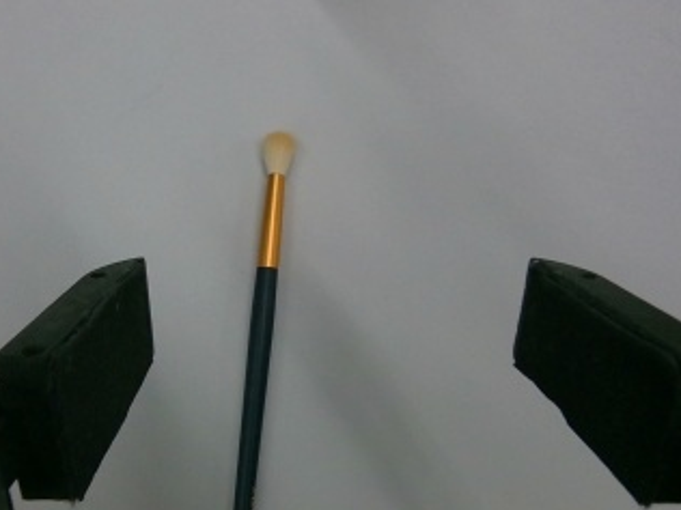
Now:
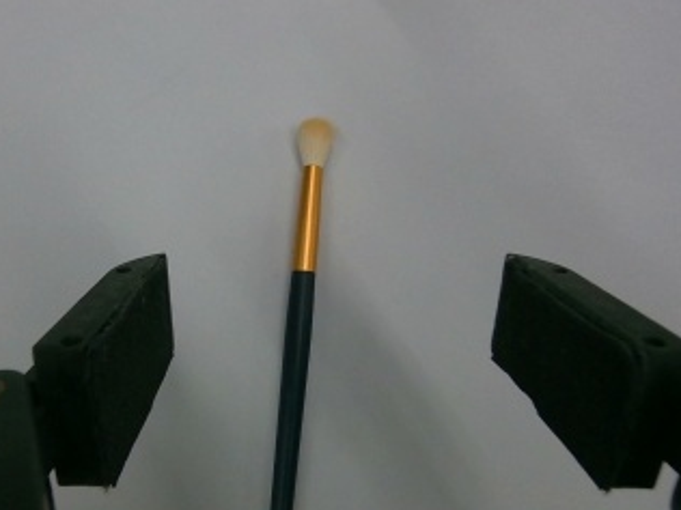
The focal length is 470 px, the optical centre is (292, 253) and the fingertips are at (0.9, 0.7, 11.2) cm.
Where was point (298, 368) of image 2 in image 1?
[260, 361]
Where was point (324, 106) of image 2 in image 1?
[290, 119]
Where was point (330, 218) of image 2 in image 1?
[293, 221]
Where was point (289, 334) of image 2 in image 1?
[254, 324]
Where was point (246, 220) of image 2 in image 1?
[216, 223]
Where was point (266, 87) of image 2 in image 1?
[235, 102]
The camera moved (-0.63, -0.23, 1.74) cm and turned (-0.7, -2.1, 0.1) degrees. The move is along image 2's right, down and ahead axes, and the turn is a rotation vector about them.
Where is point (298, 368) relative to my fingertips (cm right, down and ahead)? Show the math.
Match in image 1: (260, 361)
Lens distortion: small
Without the rotation = (260, 361) rotated by (0.7, 2.1, -0.1) degrees = (278, 355)
Shift in x = 278 − 298 = -20 px
Pixels from centre = 278 − 292 = -14 px
Depth = (focal length × move right − pixels from centre × move ahead) / shift = (470 × (-0.63) − (-14) × 1.74) / (-20) = (-296.1 − (-24.36)) / (-20) = -271.74 / (-20) = 13.6 cm
Right of the camera = (x − centre x) × depth / focal length = (298 − 292) × 13.6 / 470 = 0.2 cm
Down from the camera = (y − centre y) × depth / focal length = (368 − 253) × 13.6 / 470 = 3.3 cm
Offset = (right, down, depth) − fingertips = (0.2, 3.3, 13.6) − (0.9, 0.7, 11.2) = (-0.7, 2.6, 2.4) cm
Between the fingers? no
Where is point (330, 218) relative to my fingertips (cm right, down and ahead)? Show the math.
Match in image 1: (293, 221)
Lens distortion: small
Without the rotation = (293, 221) rotated by (0.7, 2.1, -0.1) degrees = (310, 215)
Shift in x = 310 − 330 = -20 px
Pixels from centre = 310 − 292 = 18 px
Depth = (focal length × move right − pixels from centre × move ahead) / shift = (470 × (-0.63) − 18 × 1.74) / (-20) = (-296.1 − 31.32) / (-20) = -327.42 / (-20) = 16.4 cm
Right of the camera = (x − centre x) × depth / focal length = (330 − 292) × 16.4 / 470 = 1.3 cm
Down from the camera = (y − centre y) × depth / focal length = (218 − 253) × 16.4 / 470 = -1.2 cm
Offset = (right, down, depth) − fingertips = (1.3, -1.2, 16.4) − (0.9, 0.7, 11.2) = (0.4, -1.9, 5.2) cm
Between the fingers? no
